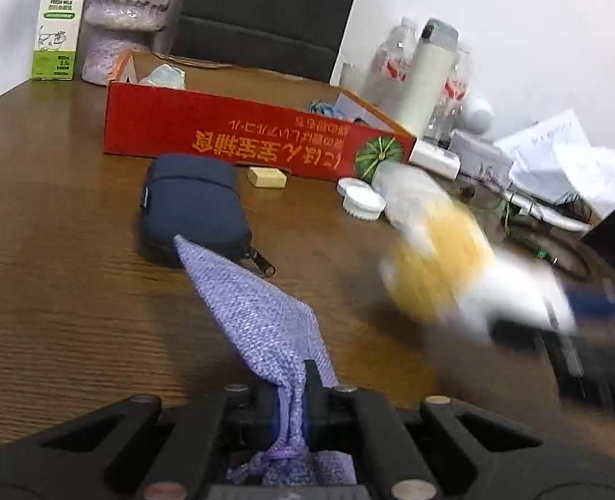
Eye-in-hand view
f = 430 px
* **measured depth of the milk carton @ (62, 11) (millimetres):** 506
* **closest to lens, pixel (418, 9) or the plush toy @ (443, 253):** plush toy @ (443, 253)
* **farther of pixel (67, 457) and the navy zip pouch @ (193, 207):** navy zip pouch @ (193, 207)
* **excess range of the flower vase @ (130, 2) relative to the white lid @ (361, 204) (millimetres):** 111
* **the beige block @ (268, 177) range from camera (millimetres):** 396
